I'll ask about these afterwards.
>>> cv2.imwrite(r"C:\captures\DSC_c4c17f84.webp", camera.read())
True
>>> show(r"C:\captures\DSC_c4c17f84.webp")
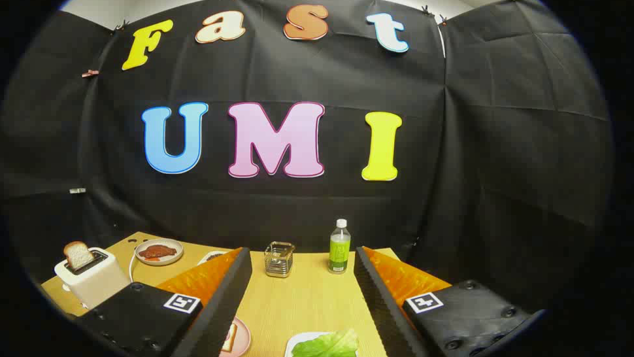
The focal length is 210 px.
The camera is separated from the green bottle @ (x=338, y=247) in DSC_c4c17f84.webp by 621 millimeters.
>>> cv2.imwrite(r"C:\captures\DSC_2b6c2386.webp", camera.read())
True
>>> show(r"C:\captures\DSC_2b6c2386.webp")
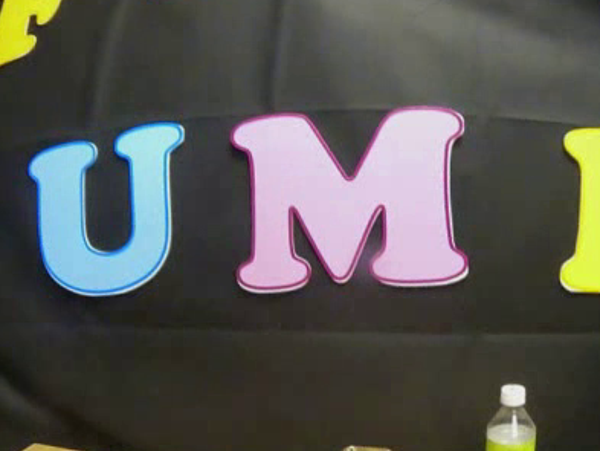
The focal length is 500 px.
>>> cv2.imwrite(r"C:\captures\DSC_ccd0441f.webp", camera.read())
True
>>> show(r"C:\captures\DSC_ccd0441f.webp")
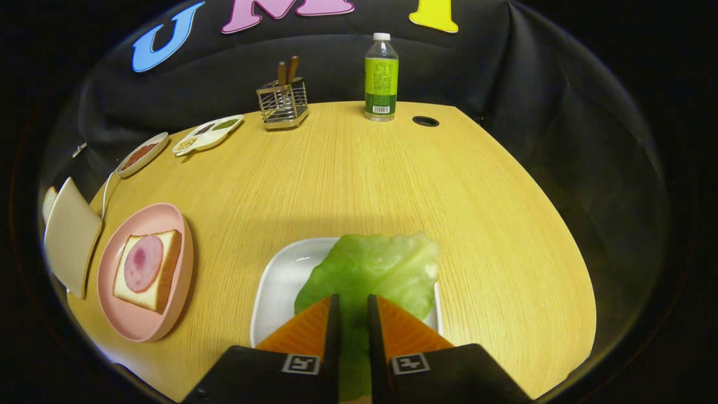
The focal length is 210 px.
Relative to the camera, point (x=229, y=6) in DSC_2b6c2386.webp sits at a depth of 857 millimeters.
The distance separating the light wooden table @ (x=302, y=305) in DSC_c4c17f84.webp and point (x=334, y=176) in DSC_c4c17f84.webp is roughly 555 millimeters.
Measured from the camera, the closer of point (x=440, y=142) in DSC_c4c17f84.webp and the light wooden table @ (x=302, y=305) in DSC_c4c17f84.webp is the light wooden table @ (x=302, y=305) in DSC_c4c17f84.webp.
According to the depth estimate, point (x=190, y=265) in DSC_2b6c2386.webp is 843 millimeters from the camera.
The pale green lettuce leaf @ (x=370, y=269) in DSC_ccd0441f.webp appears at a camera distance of 141 millimeters.
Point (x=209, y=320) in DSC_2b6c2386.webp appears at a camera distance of 834 millimeters.
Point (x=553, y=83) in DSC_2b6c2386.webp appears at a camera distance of 754 millimeters.
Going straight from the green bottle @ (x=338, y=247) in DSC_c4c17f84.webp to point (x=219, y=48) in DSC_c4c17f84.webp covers 1003 millimeters.
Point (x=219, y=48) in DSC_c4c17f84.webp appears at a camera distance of 685 millimeters.
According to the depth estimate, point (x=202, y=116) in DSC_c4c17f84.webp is 733 millimeters from the camera.
